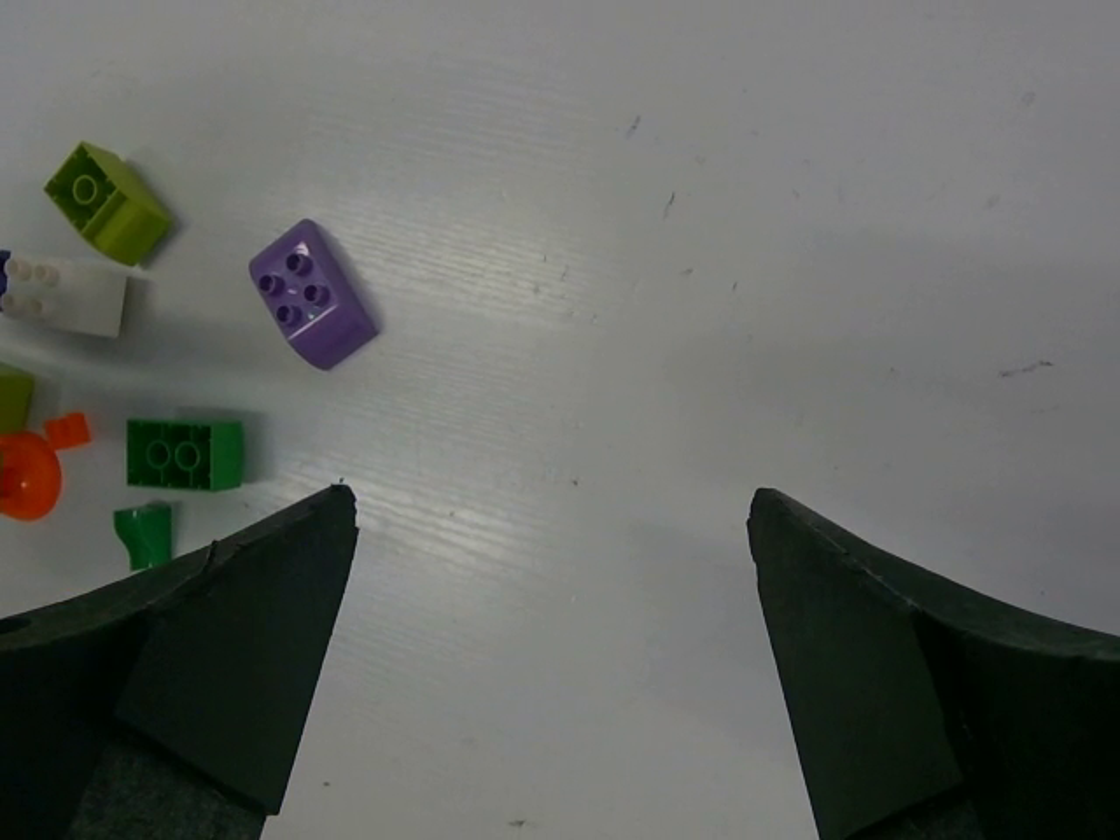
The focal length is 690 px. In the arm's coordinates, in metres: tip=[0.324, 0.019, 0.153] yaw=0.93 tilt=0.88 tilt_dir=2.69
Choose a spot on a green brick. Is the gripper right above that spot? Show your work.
Green brick: pixel (172, 455)
Going straight down, the gripper lands at: (639, 454)
Offset right in the picture ~ -0.213 m
Offset up in the picture ~ -0.003 m
Picture right, in the arm's axes = (cos(yaw), sin(yaw)) = (cos(0.93), sin(0.93)) = (0.598, 0.802)
Picture up, in the arm's axes = (-sin(yaw), cos(yaw)) = (-0.802, 0.598)
Move = offset right * picture right + offset up * picture up = -0.213 * (0.598, 0.802) + (-0.003) * (-0.802, 0.598) = (-0.125, -0.173) m
Goal = tip + move = (0.324, 0.019) + (-0.125, -0.173) = (0.199, -0.154) m
Distance to move = sqrt((-0.125)**2 + (-0.173)**2) = 0.213 m
Lined up (within 0.02 m)? 0.213 >= 0.02, so no
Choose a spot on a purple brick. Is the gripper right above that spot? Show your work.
Purple brick: pixel (321, 315)
Going straight down, the gripper lands at: (639, 454)
Offset right in the picture ~ -0.137 m
Offset up in the picture ~ 0.060 m
Picture right, in the arm's axes = (cos(yaw), sin(yaw)) = (cos(0.93), sin(0.93)) = (0.598, 0.802)
Picture up, in the arm's axes = (-sin(yaw), cos(yaw)) = (-0.802, 0.598)
Move = offset right * picture right + offset up * picture up = -0.137 * (0.598, 0.802) + 0.060 * (-0.802, 0.598) = (-0.130, -0.074) m
Goal = tip + move = (0.324, 0.019) + (-0.130, -0.074) = (0.194, -0.055) m
Distance to move = sqrt((-0.130)**2 + (-0.074)**2) = 0.150 m
Lined up (within 0.02 m)? 0.150 >= 0.02, so no
